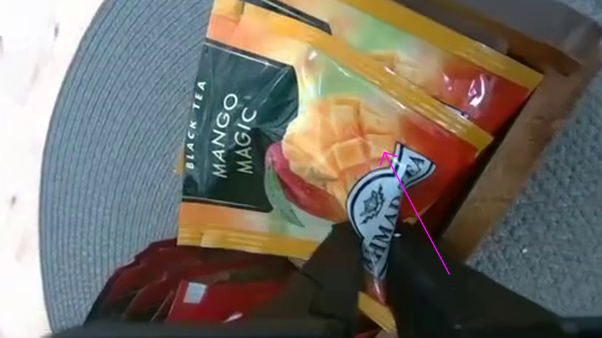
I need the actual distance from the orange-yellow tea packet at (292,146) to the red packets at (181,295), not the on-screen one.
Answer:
2.0 inches
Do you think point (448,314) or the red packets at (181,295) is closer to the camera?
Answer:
point (448,314)
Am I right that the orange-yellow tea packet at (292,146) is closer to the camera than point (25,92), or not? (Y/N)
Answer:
Y
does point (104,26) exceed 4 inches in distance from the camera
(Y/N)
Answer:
Y
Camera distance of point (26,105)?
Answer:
9.3 inches
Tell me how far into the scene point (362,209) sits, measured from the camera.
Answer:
3.6 inches
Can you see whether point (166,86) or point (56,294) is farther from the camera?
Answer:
point (56,294)
